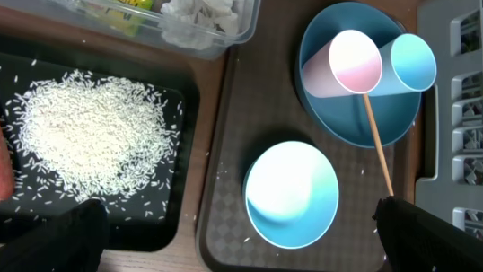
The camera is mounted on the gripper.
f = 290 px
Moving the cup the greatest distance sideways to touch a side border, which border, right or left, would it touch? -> left
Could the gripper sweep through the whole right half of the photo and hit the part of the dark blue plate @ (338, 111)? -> yes
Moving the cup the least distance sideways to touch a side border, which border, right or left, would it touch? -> right
